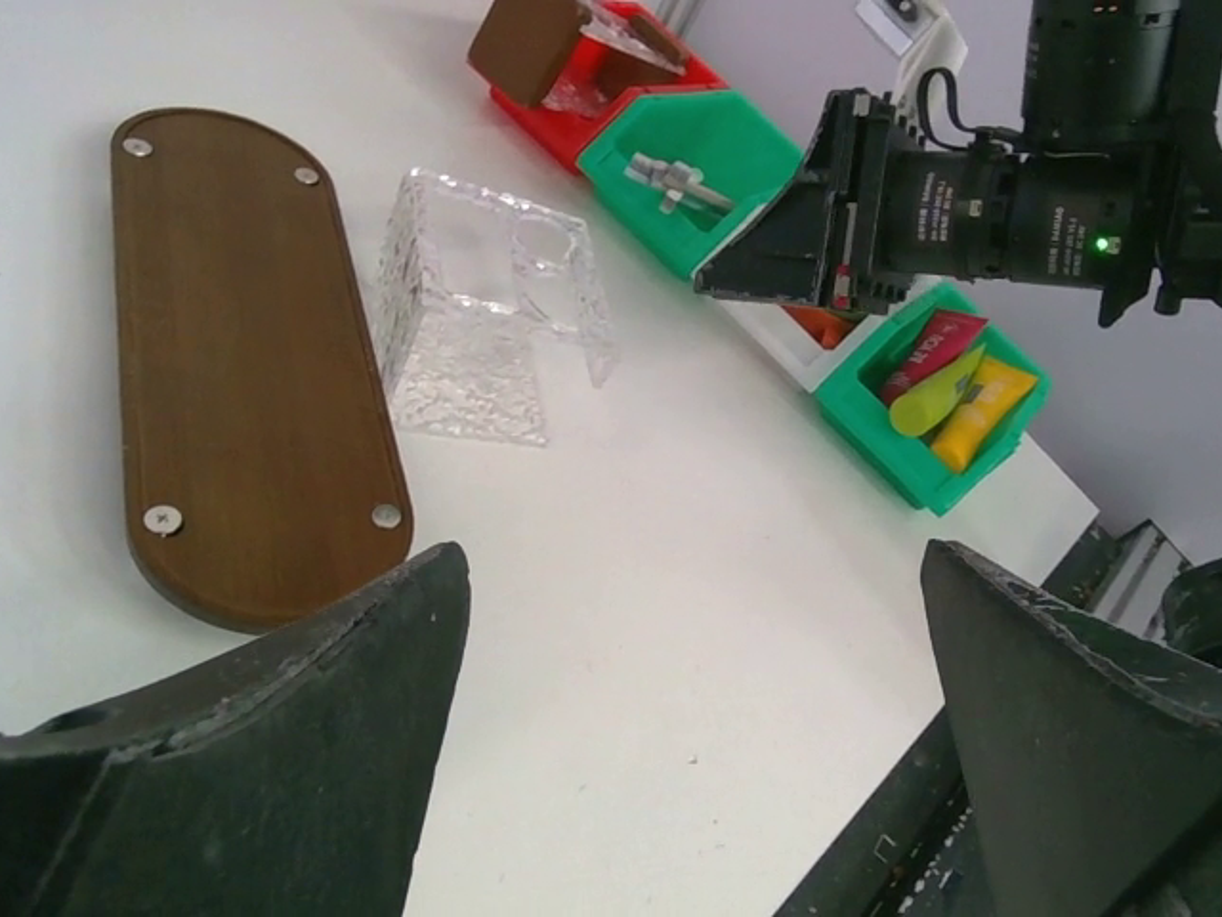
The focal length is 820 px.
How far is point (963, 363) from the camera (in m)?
0.61
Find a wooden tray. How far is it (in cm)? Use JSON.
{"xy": [270, 520], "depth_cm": 31.3}
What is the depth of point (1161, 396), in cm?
73.5
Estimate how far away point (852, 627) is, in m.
0.48
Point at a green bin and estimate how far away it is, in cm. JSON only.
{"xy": [934, 488], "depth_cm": 55.3}
